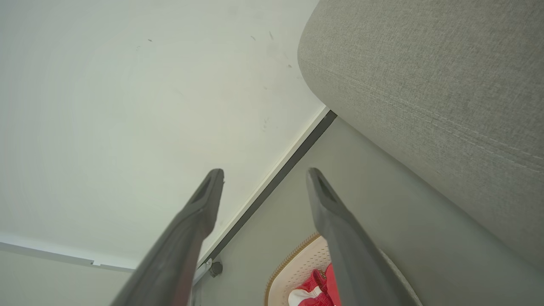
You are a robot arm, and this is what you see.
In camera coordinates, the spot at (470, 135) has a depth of 5.9 inches.
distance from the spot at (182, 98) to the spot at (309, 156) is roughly 18.5 inches
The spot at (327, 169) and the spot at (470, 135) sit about 21.0 inches from each other.
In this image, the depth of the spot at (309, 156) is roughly 30.7 inches.
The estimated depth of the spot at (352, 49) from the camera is 10.5 inches.
